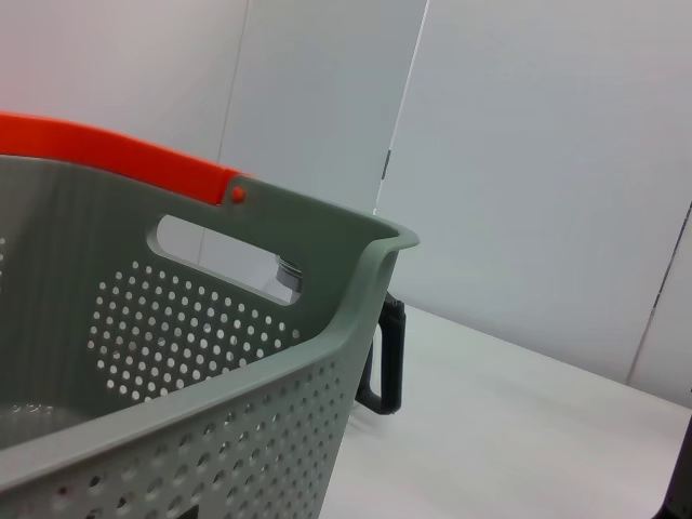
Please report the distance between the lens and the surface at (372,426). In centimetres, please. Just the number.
53.7
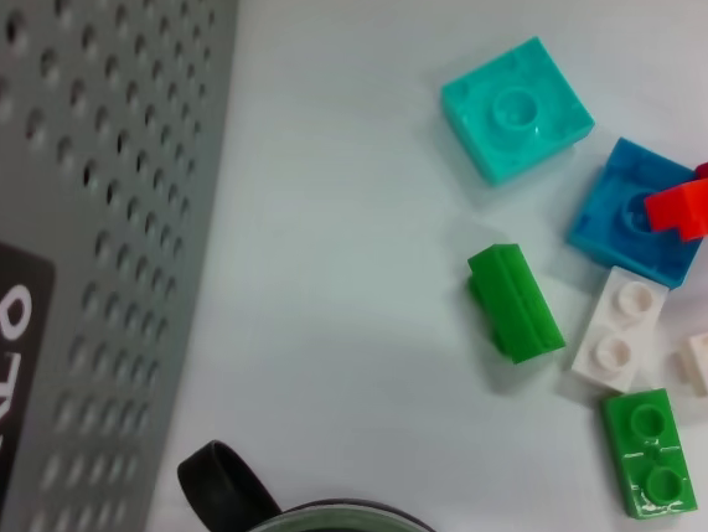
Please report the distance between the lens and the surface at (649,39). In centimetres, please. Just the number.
23.0
